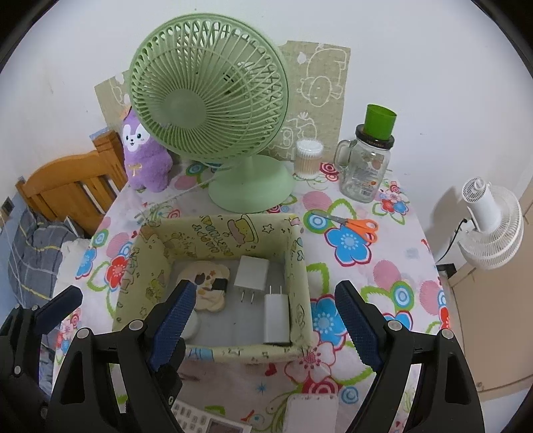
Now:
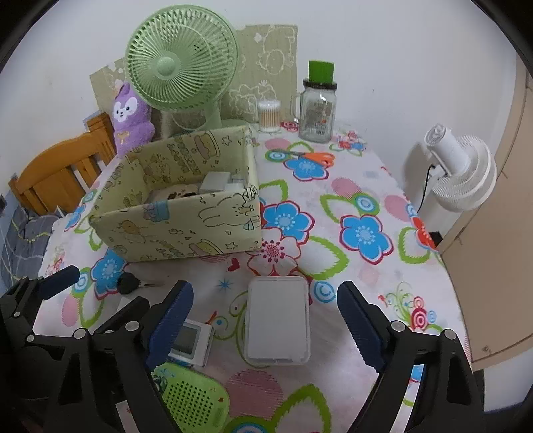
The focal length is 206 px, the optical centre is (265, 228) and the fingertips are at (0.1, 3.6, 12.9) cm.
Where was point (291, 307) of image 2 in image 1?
[324, 421]
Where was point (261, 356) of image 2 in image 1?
out of view
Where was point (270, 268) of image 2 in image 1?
[306, 374]
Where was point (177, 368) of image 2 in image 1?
out of view
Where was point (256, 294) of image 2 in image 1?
[295, 410]
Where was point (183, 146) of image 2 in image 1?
[213, 228]
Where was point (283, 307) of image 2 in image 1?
[316, 420]
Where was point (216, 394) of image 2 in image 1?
out of view
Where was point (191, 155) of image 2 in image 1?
[222, 238]
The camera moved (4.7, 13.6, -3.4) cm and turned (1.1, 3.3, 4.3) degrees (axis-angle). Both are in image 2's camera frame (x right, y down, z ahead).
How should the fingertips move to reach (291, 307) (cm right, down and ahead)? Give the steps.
In image 1: (324, 421)
Lens distortion: too large to triangulate
Depth by eye ~ 17.7 cm
Right of the camera ~ 2.4 cm
Down from the camera ~ 7.3 cm
Offset = (right, down, depth) - fingertips = (2.4, 7.3, 17.7) - (0.1, 3.6, 12.9) = (2.3, 3.7, 4.8) cm
Between the fingers? no
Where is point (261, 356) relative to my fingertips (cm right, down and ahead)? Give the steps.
In image 1: out of view, so can't triangulate
Depth by eye ~ 15.0 cm
Right of the camera ~ -0.3 cm
Down from the camera ~ 10.9 cm
Offset = (right, down, depth) - fingertips = (-0.3, 10.9, 15.0) - (0.1, 3.6, 12.9) = (-0.4, 7.3, 2.1) cm
Between the fingers? no
